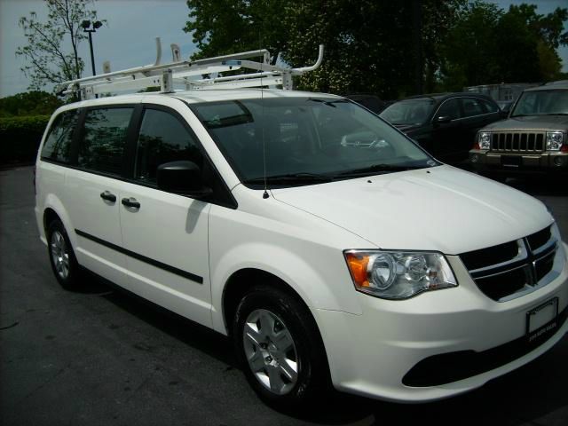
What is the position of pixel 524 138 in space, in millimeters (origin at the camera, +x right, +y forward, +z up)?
(3760, 8883, 1161)

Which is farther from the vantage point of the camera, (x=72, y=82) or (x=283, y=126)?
(x=72, y=82)

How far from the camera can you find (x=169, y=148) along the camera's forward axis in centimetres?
388

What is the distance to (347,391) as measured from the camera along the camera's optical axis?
274 cm

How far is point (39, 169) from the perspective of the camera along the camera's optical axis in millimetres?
5727

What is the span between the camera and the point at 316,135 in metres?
3.89

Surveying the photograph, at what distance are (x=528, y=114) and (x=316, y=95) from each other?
660 cm

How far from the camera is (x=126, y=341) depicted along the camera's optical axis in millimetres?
4281

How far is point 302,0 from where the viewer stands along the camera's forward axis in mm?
27094

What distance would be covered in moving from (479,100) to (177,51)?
879 cm

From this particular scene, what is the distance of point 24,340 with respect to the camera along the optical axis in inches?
175

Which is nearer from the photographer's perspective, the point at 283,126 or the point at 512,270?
the point at 512,270

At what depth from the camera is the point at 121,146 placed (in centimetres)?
434

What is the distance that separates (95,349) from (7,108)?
36175mm

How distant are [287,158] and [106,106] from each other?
6.55ft

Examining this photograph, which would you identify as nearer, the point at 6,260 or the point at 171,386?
the point at 171,386

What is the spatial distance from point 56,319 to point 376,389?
3246mm

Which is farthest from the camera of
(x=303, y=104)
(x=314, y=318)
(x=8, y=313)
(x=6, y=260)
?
(x=6, y=260)

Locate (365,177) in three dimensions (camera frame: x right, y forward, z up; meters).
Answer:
(0.50, 3.52, 0.22)

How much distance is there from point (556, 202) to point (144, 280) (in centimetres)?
662

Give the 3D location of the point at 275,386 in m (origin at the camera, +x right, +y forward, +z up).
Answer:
(-0.05, 3.11, -0.95)

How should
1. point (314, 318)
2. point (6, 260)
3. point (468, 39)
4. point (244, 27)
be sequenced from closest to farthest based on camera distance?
point (314, 318), point (6, 260), point (244, 27), point (468, 39)

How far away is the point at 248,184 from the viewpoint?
3.27m
